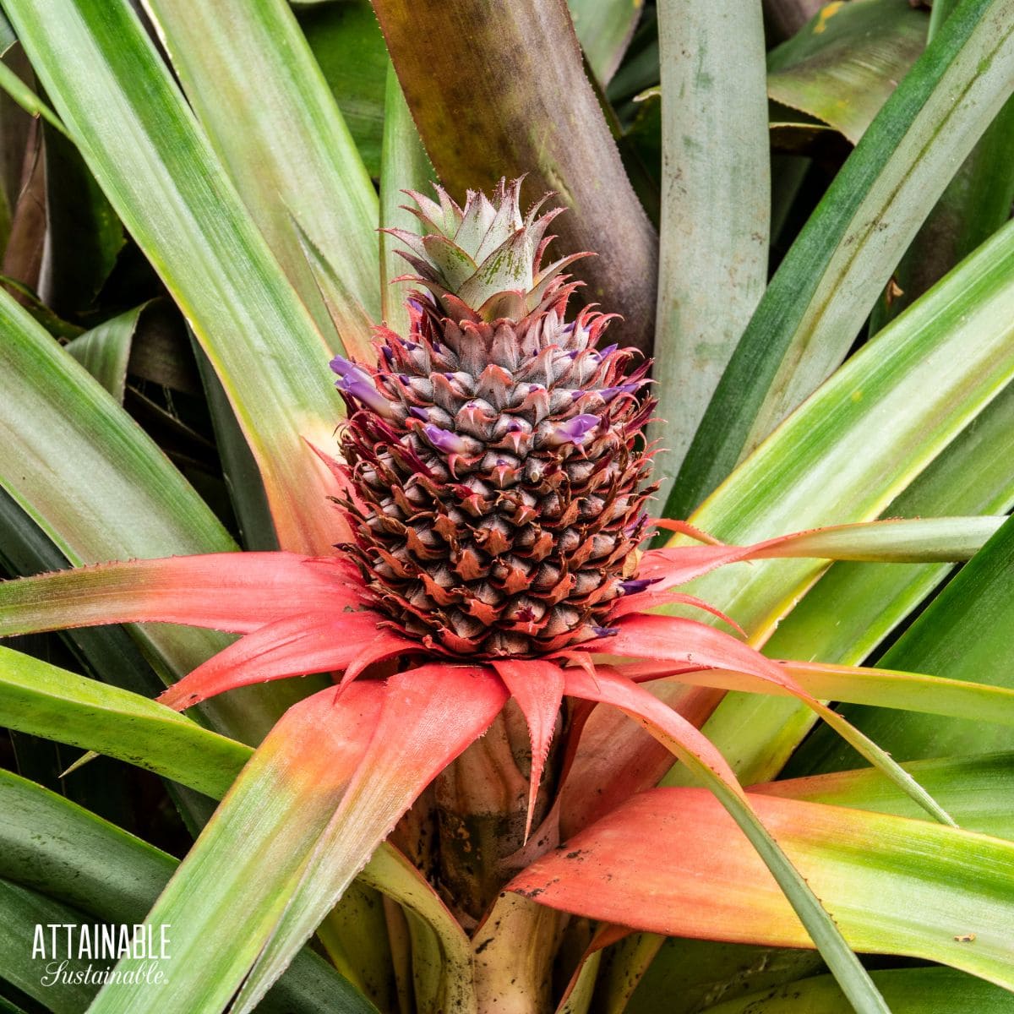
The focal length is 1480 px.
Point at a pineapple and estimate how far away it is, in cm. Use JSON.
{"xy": [493, 444], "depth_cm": 39.7}
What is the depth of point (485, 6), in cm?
47.8
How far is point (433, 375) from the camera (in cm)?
40.2
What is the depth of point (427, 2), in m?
0.47
